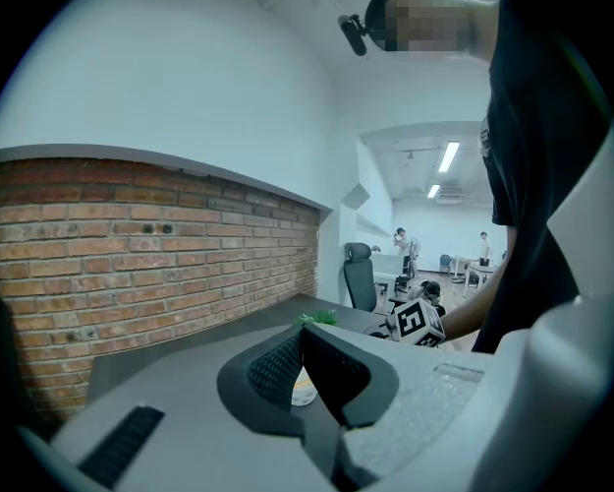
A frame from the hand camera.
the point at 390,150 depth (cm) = 244.4
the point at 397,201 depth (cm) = 442.3
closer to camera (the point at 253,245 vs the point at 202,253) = point at 202,253
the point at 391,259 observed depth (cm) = 163.1
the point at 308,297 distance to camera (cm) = 99.8
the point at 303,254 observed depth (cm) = 108.3
